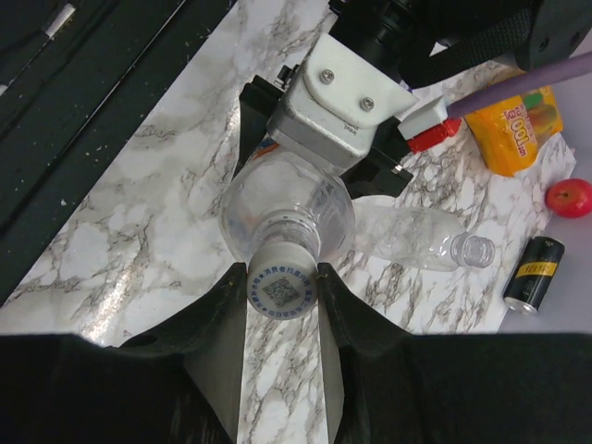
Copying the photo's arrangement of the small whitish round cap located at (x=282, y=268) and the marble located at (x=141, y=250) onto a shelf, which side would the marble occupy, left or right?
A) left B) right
A) left
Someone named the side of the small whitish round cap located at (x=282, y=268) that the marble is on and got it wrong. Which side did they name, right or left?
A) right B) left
A) right
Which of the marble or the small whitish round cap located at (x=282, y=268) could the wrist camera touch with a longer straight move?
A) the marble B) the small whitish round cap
A) the marble
